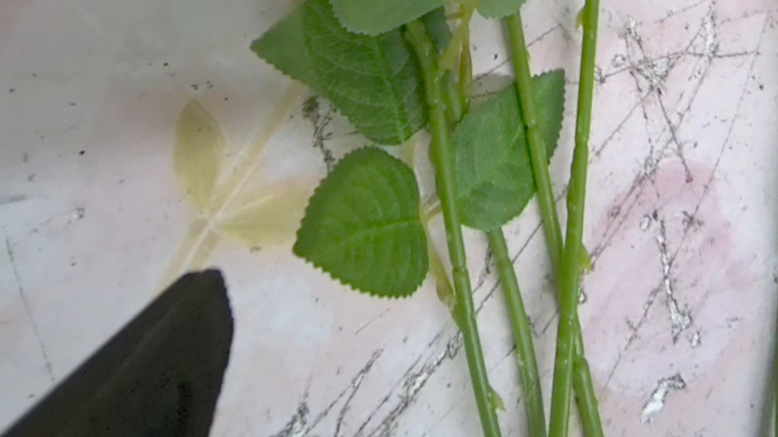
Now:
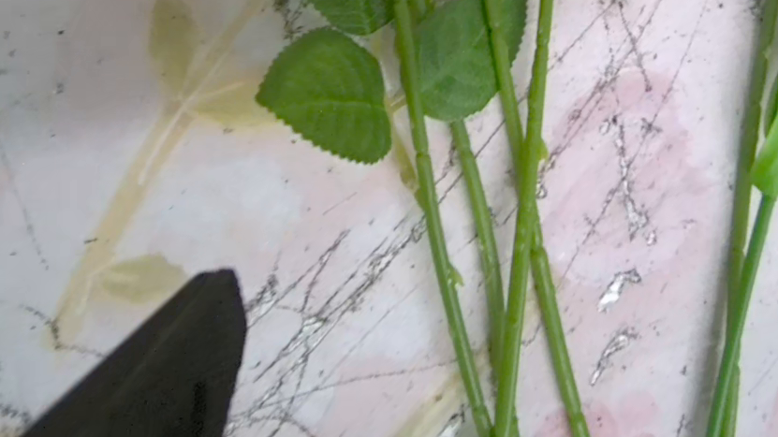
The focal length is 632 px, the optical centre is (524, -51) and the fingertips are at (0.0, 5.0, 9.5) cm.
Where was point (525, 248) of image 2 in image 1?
[567, 361]
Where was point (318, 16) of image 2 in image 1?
[349, 123]
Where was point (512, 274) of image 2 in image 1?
[553, 388]
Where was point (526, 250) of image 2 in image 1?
[567, 363]
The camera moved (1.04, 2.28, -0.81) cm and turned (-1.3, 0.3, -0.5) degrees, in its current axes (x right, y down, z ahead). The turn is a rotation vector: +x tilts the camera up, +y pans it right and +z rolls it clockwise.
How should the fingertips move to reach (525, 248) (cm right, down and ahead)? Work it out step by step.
Match in image 1: (567, 361)
Lens distortion: small
Without the rotation = (567, 361) rotated by (1.3, -0.3, 0.5) degrees = (560, 341)
Disparity in y = 341 - 248 = 93 px
Pixels from centre = 341 - (-51) = 392 px
Depth = (focal length · move down - pixels from centre · move ahead) / disparity = (632 · 2.28 - 392 · (-0.81)) / 93 = (1440.96 - (-317.52)) / 93 = 1758.48 / 93 = 18.9 cm
Right of the camera ≈ 0.0 cm
Down from the camera ≈ 8.4 cm
Offset = (right, down, depth) - fingertips = (0.0, 8.4, 18.9) - (0.0, 5.0, 9.5) = (0.0, 3.4, 9.4) cm
Would the fingertips close on that exact spot? no
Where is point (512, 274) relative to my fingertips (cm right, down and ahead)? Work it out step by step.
Match in image 1: (553, 388)
Lens distortion: small
Without the rotation = (553, 388) rotated by (1.3, -0.3, 0.5) degrees = (546, 367)
Disparity in y = 367 - 274 = 93 px
Pixels from centre = 367 - (-51) = 418 px
Depth = (focal length · move down - pixels from centre · move ahead) / disparity = (632 · 2.28 - 418 · (-0.81)) / 93 = (1440.96 - (-338.58)) / 93 = 1779.54 / 93 = 19.1 cm
Right of the camera ≈ -0.4 cm
Down from the camera ≈ 9.2 cm
Offset = (right, down, depth) - fingertips = (-0.4, 9.2, 19.1) - (0.0, 5.0, 9.5) = (-0.4, 4.2, 9.6) cm
Would the fingertips close on that exact spot? no
